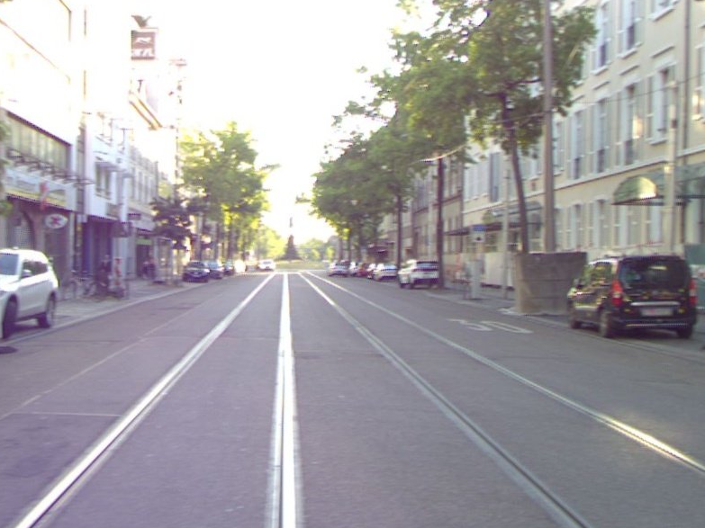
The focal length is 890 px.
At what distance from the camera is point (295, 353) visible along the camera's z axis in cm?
1398

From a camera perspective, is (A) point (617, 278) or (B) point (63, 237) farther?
(B) point (63, 237)

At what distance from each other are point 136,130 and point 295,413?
53747 mm

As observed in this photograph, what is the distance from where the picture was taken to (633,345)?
1763 cm

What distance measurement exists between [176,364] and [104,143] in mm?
39906

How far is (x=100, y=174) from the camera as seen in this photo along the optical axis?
48884 millimetres

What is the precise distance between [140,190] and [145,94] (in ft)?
35.8

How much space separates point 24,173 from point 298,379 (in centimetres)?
2554

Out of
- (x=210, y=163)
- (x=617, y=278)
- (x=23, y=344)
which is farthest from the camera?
(x=210, y=163)

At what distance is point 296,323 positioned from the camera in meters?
20.3

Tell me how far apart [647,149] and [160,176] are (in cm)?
4533

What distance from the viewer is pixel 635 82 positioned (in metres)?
36.2

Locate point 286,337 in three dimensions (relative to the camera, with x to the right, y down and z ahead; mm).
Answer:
(-1309, 1353, 17164)

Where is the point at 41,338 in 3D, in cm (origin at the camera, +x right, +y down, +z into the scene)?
(-590, 137, 1627)

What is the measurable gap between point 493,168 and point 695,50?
85.1 ft

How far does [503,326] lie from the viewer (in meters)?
21.1

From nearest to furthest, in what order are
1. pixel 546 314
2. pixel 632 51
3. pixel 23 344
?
pixel 23 344 < pixel 546 314 < pixel 632 51

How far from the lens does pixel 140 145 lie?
61625mm

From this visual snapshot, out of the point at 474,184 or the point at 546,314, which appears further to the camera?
the point at 474,184

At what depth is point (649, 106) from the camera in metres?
34.4

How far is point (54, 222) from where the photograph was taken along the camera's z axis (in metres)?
37.6

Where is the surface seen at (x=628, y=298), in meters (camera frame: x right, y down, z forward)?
(5.67, 0.70, 20.63)

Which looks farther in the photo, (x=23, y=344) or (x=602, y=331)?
(x=602, y=331)
